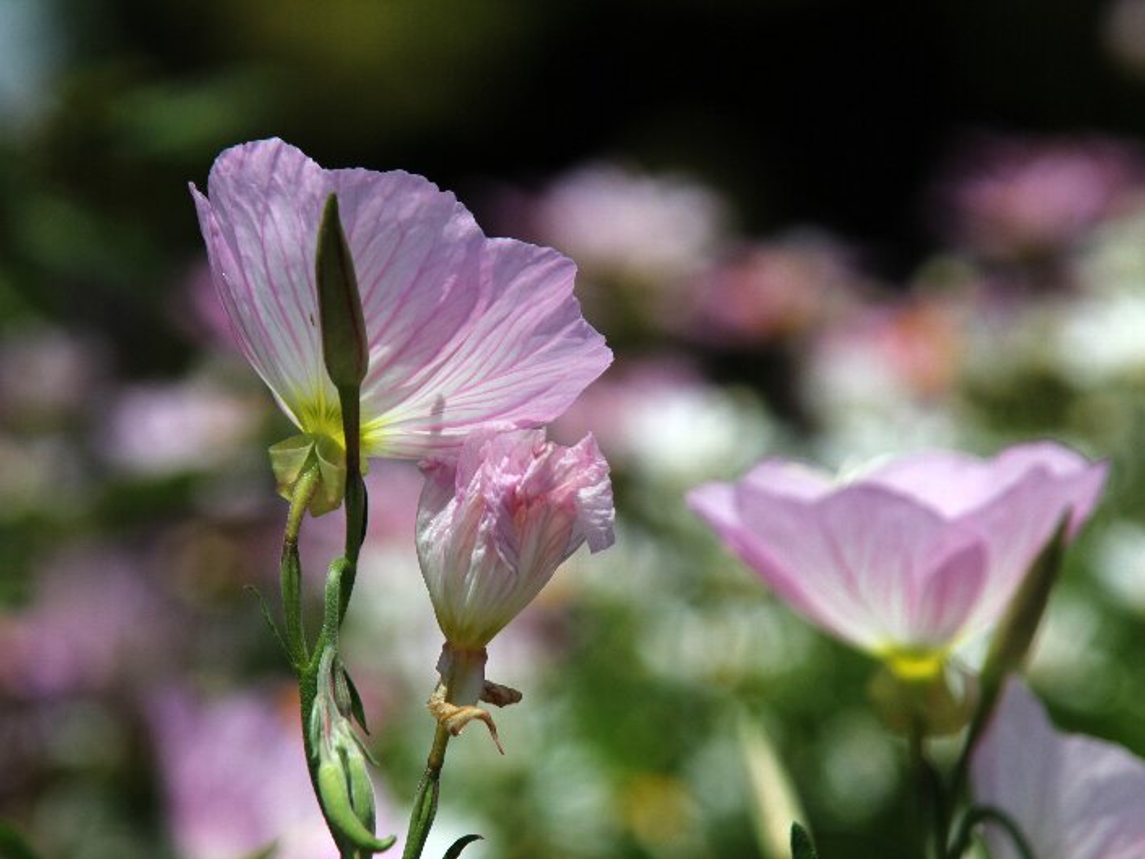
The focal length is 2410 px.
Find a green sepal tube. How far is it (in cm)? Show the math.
Location: (339, 303)
Edge pixels: (327, 197), (348, 388)
Size in pixels = √((348 - 327)² + (388 - 197)²) = 192 px
True size ≈ 2.2 cm
Distance from the camera = focal length · true size / size in pixels = 2410 · 2.2 / 192 = 27.6 cm
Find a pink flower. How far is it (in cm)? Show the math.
Location: (413, 301)
Edge pixels: (192, 194), (576, 392)
Size in pixels = √((576 - 192)² + (392 - 194)²) = 432 px
True size ≈ 5.1 cm
Distance from the camera = focal length · true size / size in pixels = 2410 · 5.1 / 432 = 28.5 cm
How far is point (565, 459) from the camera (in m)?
0.281
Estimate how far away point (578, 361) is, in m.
0.283
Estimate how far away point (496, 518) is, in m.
0.276
